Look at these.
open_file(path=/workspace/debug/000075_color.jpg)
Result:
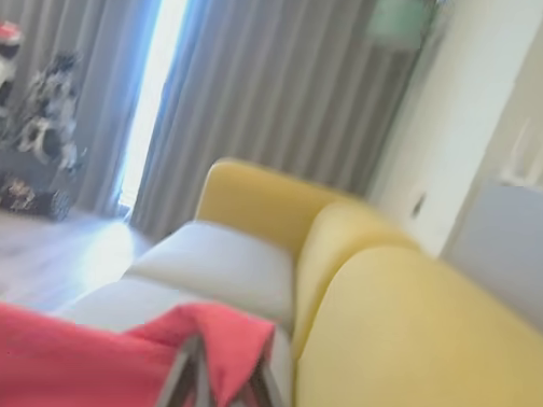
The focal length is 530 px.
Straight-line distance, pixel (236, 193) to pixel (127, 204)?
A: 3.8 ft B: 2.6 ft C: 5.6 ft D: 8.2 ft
A

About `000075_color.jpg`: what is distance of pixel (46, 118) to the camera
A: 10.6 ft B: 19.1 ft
A

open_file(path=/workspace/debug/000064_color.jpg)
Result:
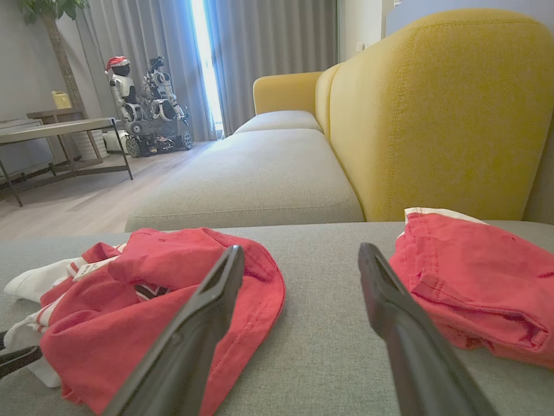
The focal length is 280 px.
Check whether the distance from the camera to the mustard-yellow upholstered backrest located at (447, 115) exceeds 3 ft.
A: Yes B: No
B

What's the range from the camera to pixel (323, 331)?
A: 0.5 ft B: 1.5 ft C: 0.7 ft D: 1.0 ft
C

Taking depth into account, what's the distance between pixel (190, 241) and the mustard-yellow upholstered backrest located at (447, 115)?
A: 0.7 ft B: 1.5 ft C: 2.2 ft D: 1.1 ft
B

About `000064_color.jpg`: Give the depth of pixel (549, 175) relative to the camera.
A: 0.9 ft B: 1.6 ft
B

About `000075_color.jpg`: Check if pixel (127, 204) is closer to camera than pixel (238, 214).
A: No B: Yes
A

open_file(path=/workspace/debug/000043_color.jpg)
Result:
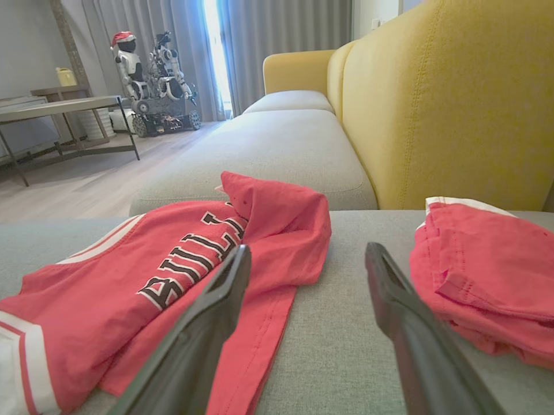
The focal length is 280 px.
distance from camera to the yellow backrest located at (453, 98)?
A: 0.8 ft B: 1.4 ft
B

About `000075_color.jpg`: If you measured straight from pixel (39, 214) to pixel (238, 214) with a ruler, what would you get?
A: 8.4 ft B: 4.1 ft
B

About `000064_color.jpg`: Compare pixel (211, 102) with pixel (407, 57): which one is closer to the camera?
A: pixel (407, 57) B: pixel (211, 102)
A

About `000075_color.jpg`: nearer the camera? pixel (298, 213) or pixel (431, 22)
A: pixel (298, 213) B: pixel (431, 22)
A

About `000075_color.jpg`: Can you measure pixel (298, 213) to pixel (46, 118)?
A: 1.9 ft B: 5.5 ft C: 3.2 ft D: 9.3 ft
B

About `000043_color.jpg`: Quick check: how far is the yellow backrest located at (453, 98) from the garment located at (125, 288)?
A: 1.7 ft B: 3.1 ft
A

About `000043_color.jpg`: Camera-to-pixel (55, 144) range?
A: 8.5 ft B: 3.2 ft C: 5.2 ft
A

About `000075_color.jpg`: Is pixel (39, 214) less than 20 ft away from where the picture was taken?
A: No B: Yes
B

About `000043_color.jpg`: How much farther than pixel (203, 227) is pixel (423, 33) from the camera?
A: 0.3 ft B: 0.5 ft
B

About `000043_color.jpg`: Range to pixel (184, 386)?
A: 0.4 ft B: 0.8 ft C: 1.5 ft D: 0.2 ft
D

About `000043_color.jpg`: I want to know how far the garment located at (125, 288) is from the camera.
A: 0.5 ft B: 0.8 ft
B

